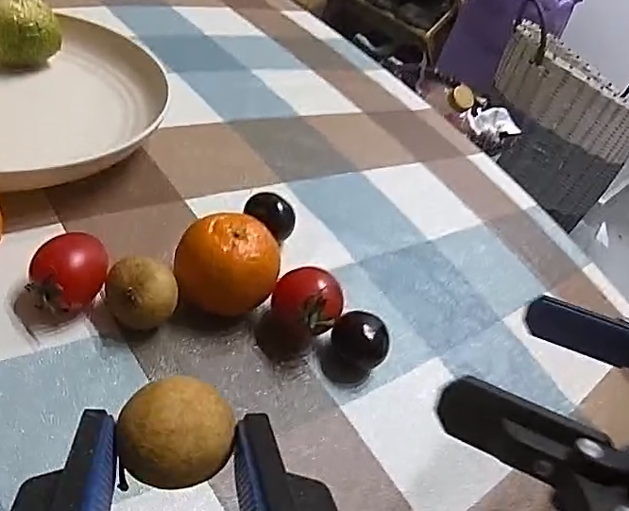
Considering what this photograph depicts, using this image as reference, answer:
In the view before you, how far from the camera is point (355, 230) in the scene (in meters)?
0.32

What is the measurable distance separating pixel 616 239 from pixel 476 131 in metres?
0.97

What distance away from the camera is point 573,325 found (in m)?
0.24

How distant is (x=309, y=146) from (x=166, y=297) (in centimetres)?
19.1

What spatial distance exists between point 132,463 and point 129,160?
21.5cm

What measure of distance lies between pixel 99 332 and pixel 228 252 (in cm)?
5.8

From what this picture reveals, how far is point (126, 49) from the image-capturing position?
0.34 m

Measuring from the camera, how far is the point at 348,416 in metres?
0.23

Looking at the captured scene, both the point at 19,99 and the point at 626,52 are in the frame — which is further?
the point at 626,52

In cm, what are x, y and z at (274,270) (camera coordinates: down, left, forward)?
(0.6, 1.6, 23.3)

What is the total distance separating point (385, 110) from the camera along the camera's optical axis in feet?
1.52

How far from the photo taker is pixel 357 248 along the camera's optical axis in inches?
12.21

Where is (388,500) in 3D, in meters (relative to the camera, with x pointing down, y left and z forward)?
(0.091, -0.031, 0.205)

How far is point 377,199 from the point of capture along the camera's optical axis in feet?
1.17

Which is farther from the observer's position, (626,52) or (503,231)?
(626,52)

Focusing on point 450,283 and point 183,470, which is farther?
point 450,283

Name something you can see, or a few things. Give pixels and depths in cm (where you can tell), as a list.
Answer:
- plate (96, 141)
- brown round fruit (177, 434): 11.1 cm

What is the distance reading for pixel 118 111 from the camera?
31.9 cm
